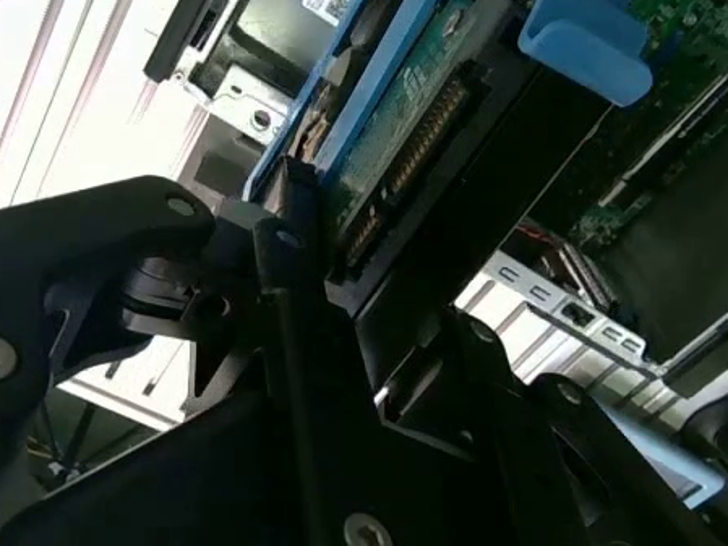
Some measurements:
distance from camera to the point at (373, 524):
7 cm
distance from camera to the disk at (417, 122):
12 cm
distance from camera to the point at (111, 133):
47 cm
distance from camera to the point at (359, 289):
13 cm
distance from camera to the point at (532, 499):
8 cm
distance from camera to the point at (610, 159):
43 cm
